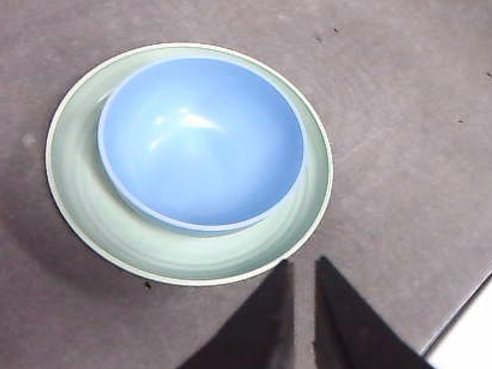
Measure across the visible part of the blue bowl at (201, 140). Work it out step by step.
Actual size ~ 13.9 cm
Opposite edges: (106, 104), (295, 182)
Size in the image = sqrt((295 - 106)**2 + (182 - 104)**2) = 204 px
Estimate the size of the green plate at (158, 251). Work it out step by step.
Actual size ~ 20.1 cm
Opposite edges: (46, 164), (331, 164)
Size in the image = 331 - 46 = 285 px
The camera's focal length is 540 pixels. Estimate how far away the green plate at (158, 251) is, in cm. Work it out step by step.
Depth = focal length * actual size / size in the image = 540 * 20.1 / 285 = 38.1 cm
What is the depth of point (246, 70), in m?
0.41
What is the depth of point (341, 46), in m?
0.53
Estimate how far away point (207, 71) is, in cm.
41.2
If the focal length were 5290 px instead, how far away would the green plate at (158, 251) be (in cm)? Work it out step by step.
Depth = focal length * actual size / size in the image = 5290 * 20.1 / 285 = 373.1 cm
